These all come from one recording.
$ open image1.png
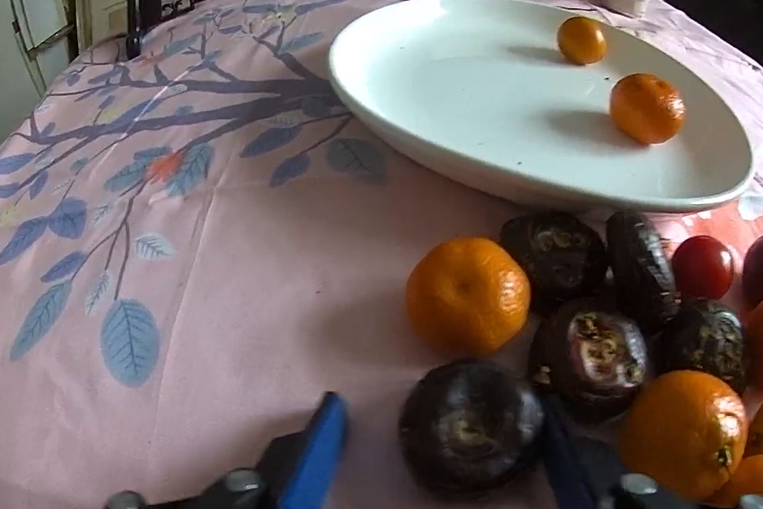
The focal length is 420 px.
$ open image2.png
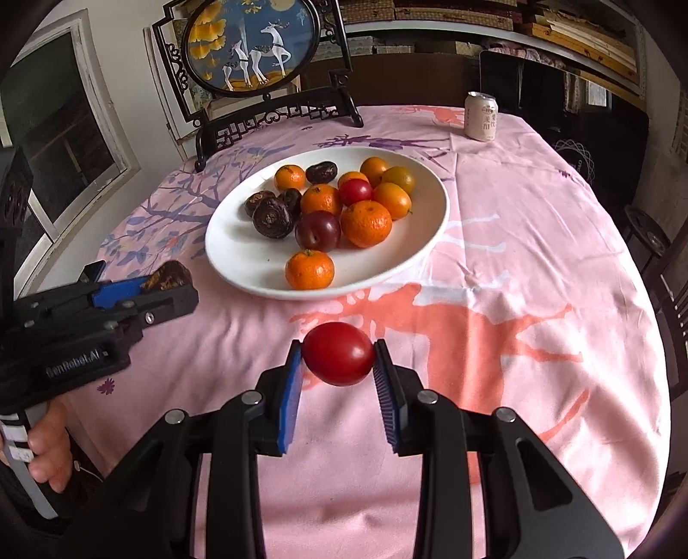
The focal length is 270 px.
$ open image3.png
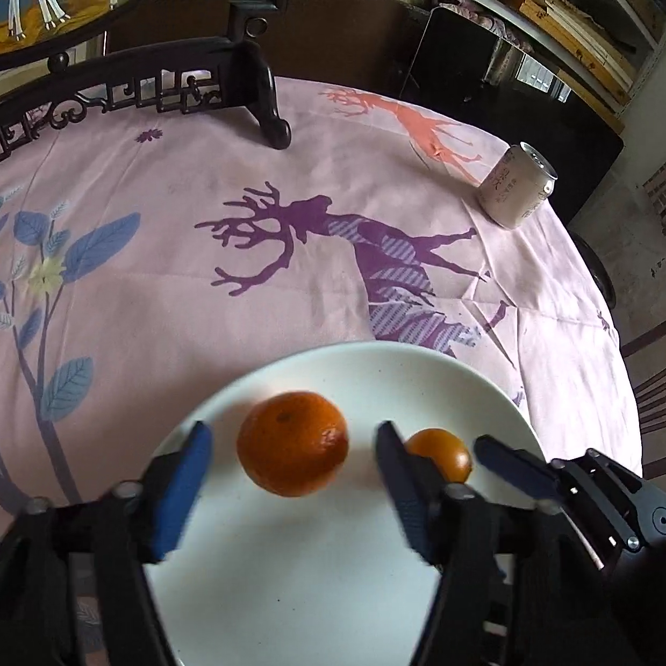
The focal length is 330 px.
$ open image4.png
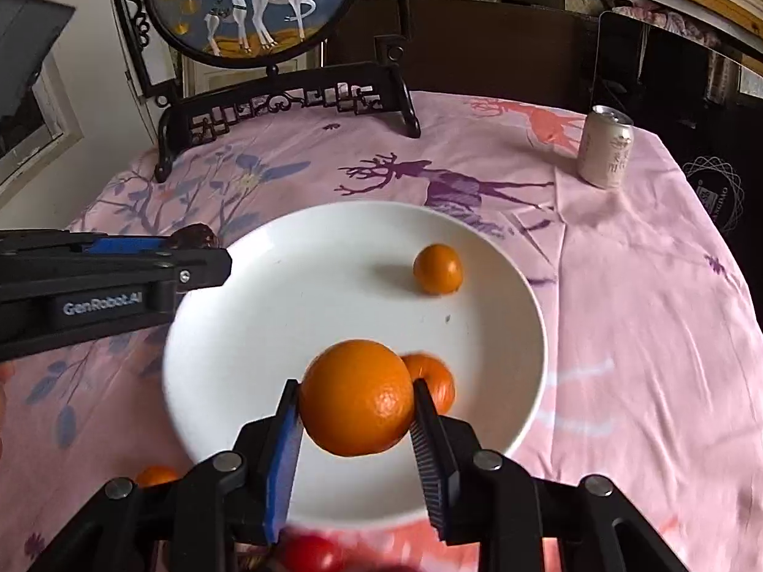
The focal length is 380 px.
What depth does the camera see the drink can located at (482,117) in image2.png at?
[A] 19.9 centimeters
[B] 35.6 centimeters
[B] 35.6 centimeters
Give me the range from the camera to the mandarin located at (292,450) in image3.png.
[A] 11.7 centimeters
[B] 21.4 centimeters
[A] 11.7 centimeters
